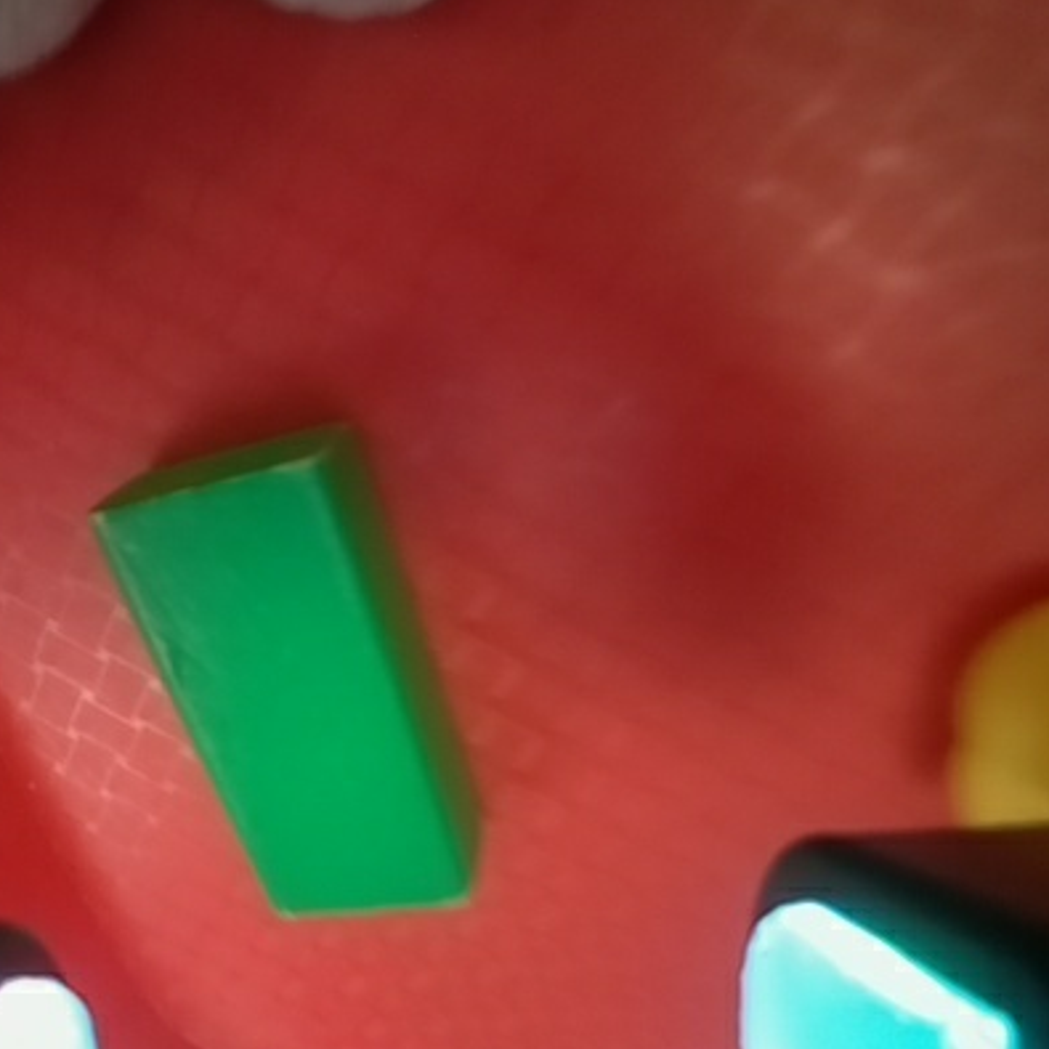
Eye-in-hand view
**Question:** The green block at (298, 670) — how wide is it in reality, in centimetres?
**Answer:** roughly 3.1 cm

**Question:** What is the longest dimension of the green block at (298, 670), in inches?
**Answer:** 2.4 in or so.

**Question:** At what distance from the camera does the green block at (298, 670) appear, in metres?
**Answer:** About 0.101 m from the camera.

